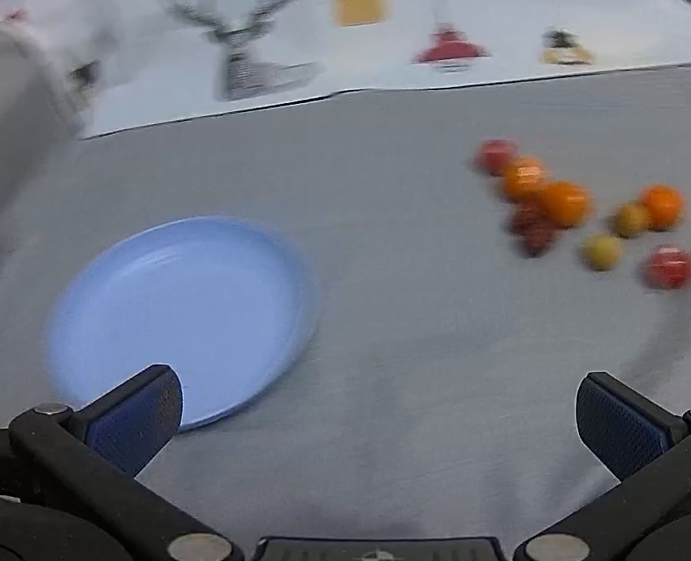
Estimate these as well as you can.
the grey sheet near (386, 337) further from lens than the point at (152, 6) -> no
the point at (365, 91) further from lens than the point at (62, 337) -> yes
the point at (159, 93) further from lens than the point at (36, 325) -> yes
